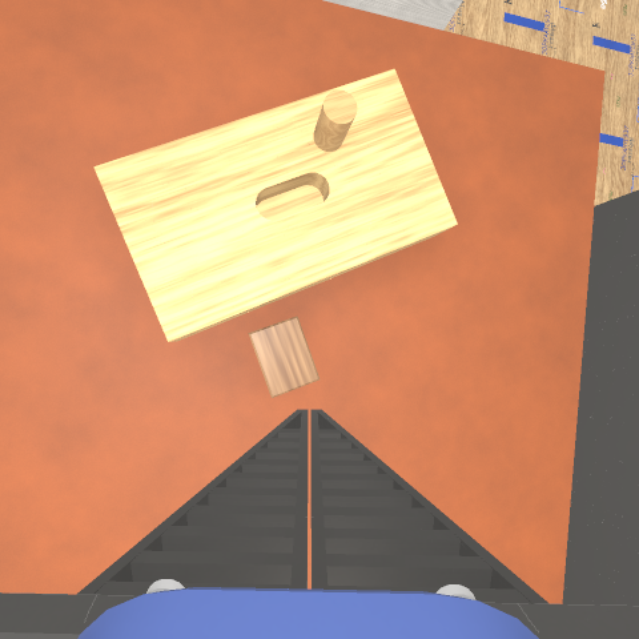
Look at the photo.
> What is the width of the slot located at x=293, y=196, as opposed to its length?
approx. 2.2 centimetres
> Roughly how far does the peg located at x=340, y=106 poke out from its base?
approx. 3.3 centimetres
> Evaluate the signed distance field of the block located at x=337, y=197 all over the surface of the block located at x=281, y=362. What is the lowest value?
approx. 1.4 centimetres
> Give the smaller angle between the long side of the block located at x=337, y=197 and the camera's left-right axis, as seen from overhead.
approx. 23 deg
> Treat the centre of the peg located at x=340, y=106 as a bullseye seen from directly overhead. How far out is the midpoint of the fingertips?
approx. 16.3 centimetres
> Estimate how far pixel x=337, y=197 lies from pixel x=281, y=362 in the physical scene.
approx. 11.7 centimetres
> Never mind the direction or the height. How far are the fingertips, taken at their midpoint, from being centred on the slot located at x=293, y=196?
approx. 11.9 centimetres
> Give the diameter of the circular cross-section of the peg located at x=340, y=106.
approx. 2.0 centimetres
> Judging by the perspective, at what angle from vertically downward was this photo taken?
approx. 11 deg
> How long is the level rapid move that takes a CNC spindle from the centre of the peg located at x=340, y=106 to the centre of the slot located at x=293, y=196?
approx. 4.8 centimetres
